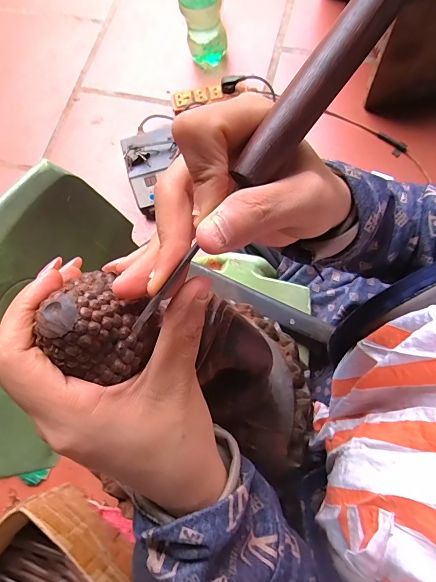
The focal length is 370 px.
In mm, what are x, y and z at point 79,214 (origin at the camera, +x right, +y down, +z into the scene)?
(-149, -84, 401)

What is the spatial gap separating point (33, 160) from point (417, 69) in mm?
923

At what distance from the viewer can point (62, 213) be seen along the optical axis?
382 mm

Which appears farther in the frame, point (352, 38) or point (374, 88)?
point (374, 88)

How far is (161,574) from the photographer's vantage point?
0.652 ft

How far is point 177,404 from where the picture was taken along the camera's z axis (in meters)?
0.175

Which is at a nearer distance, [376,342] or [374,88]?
[376,342]

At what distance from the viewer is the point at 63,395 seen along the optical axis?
0.491 ft

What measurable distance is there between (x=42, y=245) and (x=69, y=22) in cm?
98.0

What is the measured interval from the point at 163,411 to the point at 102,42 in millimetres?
1131

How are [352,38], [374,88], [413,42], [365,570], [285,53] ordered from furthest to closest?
[285,53]
[374,88]
[413,42]
[365,570]
[352,38]

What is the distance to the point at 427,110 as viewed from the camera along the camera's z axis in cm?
85.5

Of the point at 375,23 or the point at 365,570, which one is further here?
the point at 365,570

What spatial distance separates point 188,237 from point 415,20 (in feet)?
2.569

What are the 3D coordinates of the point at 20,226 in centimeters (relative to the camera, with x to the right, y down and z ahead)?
(-18.2, -6.1, 34.6)

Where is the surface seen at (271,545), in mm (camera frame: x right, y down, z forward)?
(32, 149, 229)

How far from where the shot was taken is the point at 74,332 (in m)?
0.146

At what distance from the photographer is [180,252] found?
0.151 metres

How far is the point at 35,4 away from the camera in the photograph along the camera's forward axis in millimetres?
1061

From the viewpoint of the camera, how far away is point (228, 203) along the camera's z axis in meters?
0.143

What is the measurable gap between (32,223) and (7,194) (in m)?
0.033

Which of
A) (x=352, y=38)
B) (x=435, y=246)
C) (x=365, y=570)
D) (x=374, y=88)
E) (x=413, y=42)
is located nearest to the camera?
(x=352, y=38)

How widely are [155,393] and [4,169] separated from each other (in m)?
0.955
